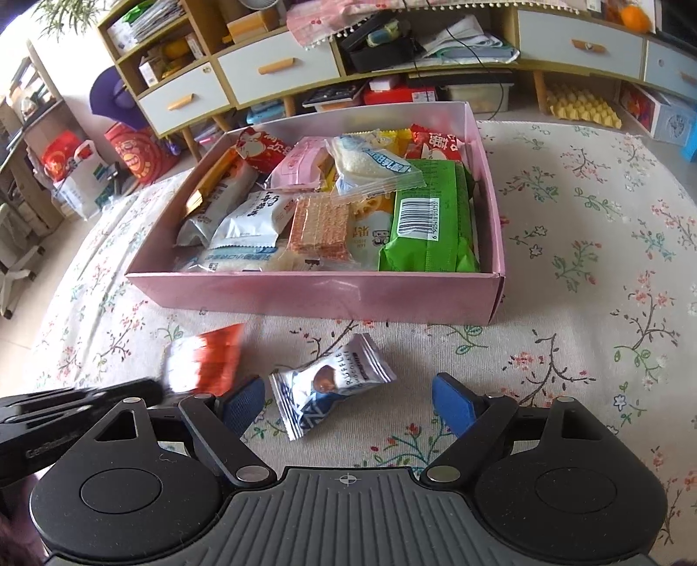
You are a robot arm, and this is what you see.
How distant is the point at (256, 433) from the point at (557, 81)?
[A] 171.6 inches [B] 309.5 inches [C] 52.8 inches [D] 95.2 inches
C
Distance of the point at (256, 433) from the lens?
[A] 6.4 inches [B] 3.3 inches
A
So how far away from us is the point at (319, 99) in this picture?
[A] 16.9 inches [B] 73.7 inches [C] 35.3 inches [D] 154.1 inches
C
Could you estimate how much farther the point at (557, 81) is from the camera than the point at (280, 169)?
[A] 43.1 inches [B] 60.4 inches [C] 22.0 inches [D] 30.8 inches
C
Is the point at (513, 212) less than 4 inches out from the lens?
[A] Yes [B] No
B
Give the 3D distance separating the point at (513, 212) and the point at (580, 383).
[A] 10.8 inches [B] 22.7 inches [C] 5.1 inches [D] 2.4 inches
C
